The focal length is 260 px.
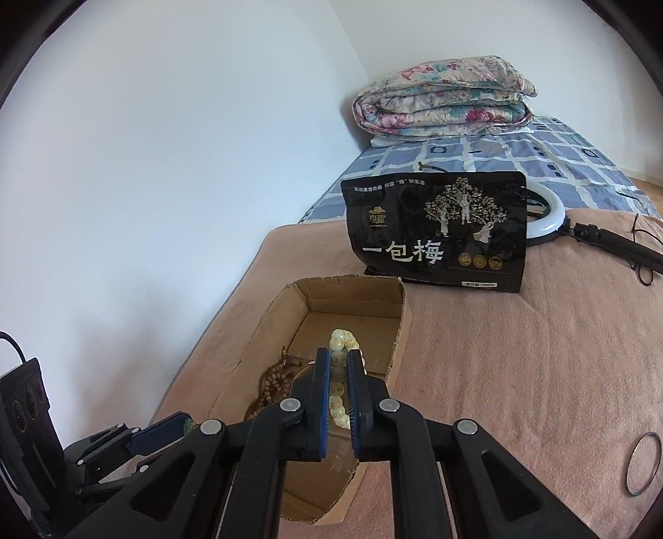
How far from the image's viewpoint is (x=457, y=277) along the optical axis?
0.294 m

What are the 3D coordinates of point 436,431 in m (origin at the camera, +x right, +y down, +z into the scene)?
(0.034, 0.047, 0.070)

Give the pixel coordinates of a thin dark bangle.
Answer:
(642, 462)

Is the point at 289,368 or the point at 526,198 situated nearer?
the point at 526,198

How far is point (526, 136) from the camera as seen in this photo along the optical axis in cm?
60.7

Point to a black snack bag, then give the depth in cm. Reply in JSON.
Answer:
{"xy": [435, 231], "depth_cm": 28.8}

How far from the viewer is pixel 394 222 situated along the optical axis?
310 millimetres

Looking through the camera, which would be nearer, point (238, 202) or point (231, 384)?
point (231, 384)

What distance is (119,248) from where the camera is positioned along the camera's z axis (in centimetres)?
31.3

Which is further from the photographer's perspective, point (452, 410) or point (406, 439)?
point (452, 410)

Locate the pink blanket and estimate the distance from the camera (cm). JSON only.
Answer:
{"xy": [517, 353], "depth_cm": 21.5}

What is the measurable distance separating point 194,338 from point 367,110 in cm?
97.1

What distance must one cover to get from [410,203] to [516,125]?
33.92 inches

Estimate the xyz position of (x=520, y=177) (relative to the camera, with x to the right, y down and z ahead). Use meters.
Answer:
(0.192, -0.114, 0.192)

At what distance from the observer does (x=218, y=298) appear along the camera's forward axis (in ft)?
1.639

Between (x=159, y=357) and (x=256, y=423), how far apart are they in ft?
1.464

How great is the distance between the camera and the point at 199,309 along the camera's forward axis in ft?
1.513

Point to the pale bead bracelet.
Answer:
[341, 341]

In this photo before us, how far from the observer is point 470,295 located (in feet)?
0.963

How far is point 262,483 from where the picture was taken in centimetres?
4.6

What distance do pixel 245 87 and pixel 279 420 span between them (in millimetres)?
722
